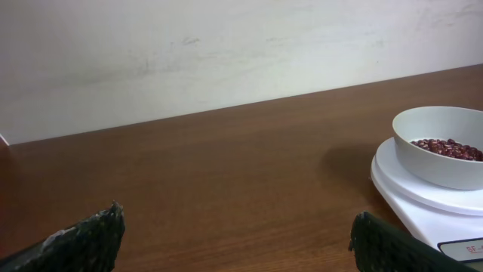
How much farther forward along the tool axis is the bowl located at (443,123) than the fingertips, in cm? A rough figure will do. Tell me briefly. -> 22cm along the approach axis.
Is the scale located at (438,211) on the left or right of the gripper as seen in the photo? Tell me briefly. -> Right, that's it.
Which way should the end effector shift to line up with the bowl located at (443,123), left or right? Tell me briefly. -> Right, as far as I can tell.
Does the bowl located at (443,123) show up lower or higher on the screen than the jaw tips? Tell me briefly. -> In the image, the bowl located at (443,123) appears higher than the jaw tips.
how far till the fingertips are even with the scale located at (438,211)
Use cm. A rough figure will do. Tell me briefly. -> 12cm more.
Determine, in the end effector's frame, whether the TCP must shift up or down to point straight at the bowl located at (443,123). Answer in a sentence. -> It's down.
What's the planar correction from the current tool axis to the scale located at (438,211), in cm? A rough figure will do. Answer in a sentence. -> It's 20cm to the right and 11cm down.
